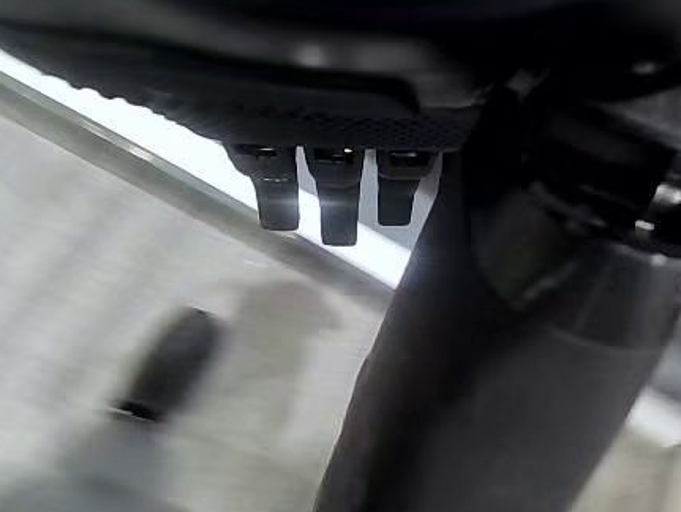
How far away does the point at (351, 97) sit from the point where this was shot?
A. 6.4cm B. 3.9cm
A
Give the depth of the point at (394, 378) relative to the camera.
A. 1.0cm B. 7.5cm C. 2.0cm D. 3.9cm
B
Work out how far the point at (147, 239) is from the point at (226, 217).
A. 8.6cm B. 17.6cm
A
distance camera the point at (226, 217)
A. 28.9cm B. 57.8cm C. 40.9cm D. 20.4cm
B
